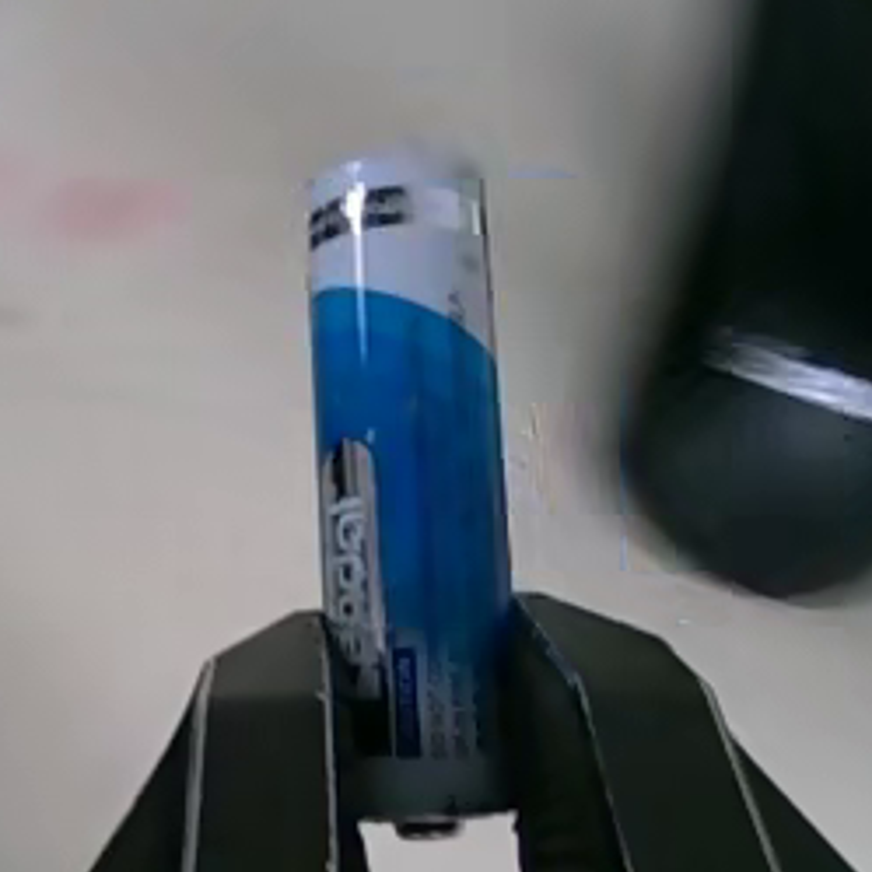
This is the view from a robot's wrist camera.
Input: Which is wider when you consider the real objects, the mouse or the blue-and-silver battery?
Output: The mouse.
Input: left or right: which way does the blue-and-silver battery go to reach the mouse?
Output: Right.
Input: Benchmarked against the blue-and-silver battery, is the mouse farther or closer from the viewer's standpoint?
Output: Farther.
